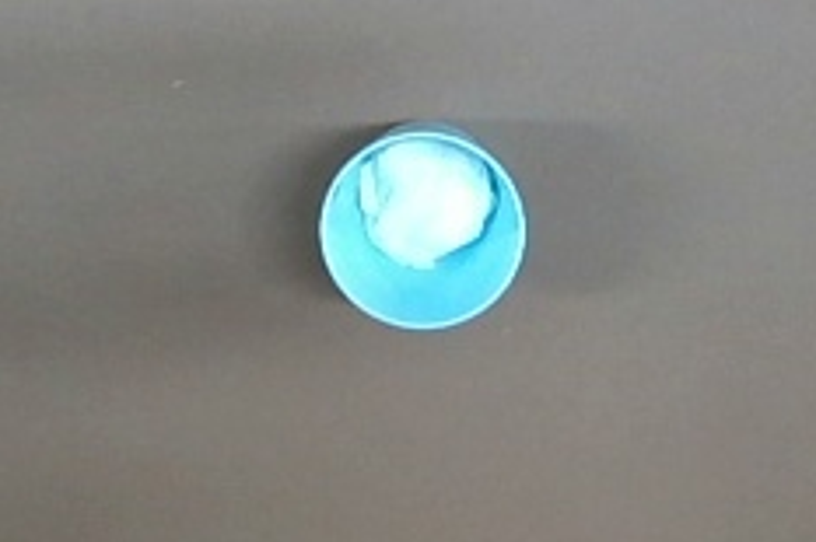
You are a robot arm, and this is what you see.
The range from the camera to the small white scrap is 58.3 centimetres.
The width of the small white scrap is 5.7 centimetres.
